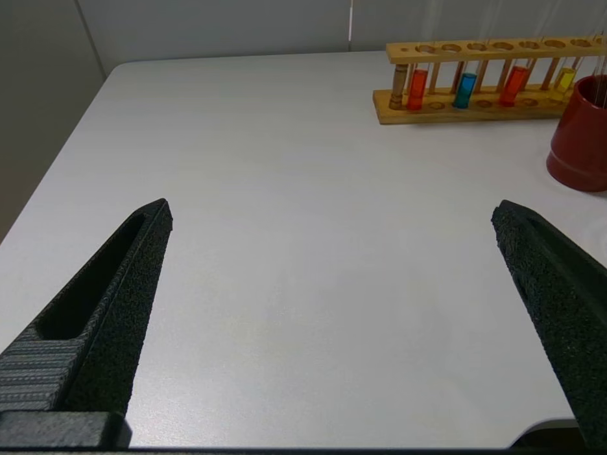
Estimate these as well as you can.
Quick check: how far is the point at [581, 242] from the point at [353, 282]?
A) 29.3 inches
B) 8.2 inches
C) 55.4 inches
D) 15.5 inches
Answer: B)
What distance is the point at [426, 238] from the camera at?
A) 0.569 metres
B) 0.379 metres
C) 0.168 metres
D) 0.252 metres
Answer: B)
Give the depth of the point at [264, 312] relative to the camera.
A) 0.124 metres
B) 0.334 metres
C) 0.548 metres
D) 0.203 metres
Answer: B)
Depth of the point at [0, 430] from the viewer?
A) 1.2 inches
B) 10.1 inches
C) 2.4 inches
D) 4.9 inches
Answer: C)
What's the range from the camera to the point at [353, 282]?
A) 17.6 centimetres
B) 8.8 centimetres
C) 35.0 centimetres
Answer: C)
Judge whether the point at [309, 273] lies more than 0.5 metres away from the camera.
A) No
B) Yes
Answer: A)
